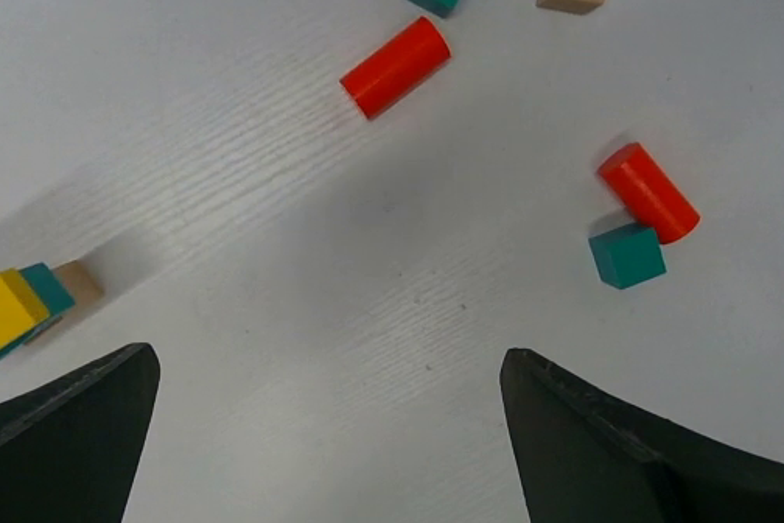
Prompt: Setting something down next to the yellow block at 3,307 but not between the red cylinder at 405,63 and the yellow block at 3,307, which side of the yellow block at 3,307 should it go, right or left?
Response: Left.

Prompt: From the camera's viewpoint, would 'go right of the yellow block at 3,307' be a good hint for finding the red cylinder at 405,63?
Response: Yes.

